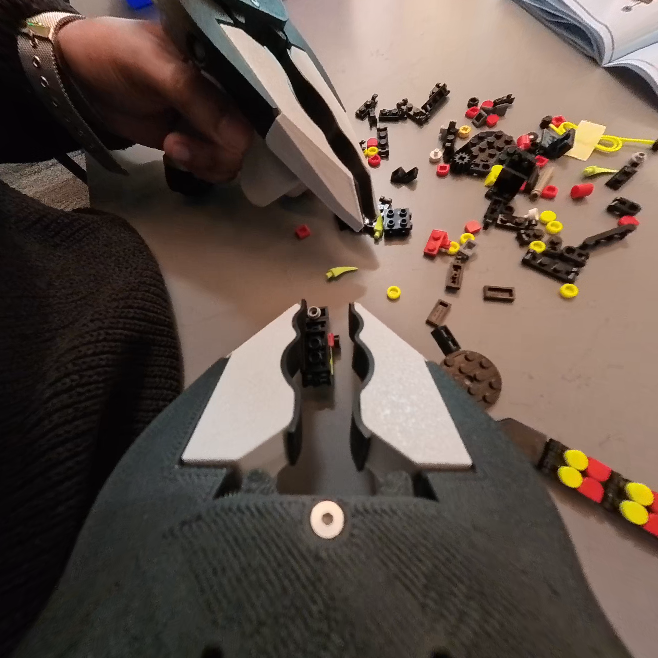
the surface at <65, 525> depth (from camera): 0.108 m
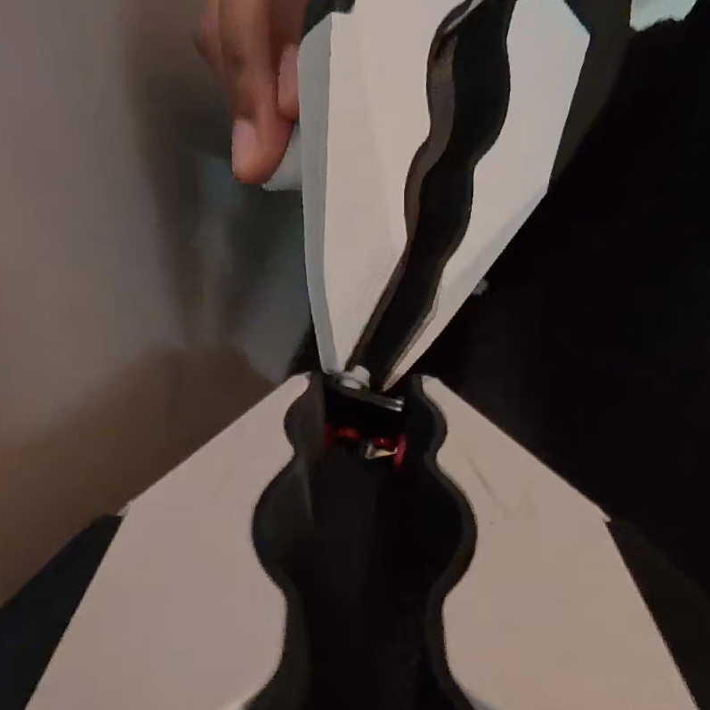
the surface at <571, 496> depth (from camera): 0.095 m
